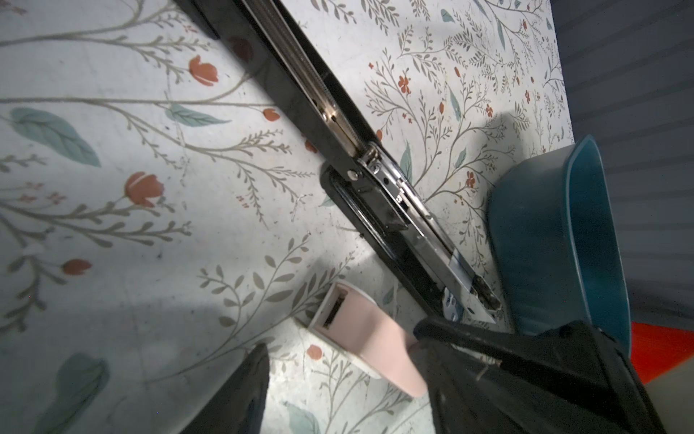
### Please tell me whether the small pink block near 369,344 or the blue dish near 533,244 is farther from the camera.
blue dish

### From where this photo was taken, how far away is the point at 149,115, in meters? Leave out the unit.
0.094

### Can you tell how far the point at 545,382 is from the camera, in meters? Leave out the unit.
0.117

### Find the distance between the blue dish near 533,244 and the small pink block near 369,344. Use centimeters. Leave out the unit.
18.0

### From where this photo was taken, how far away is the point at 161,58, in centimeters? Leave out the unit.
9.8

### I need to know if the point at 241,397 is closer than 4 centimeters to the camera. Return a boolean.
False

